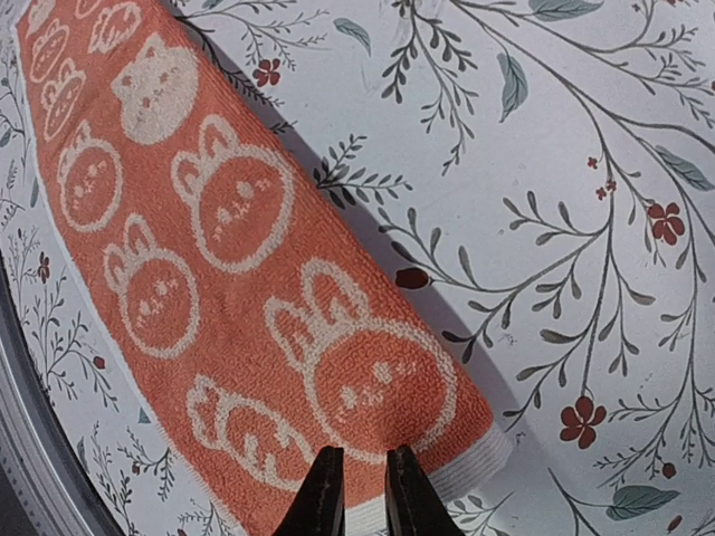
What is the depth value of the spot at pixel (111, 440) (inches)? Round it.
7 in from the camera.
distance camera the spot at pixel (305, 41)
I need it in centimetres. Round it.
Close to 14 cm.
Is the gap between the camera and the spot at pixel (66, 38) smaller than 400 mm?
yes
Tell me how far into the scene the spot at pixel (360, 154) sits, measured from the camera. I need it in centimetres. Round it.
The depth is 13 cm.
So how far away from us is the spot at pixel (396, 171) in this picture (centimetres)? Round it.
Estimated at 13 cm.
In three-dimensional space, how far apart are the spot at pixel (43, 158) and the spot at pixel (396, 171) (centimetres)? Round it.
Roughly 22 cm.
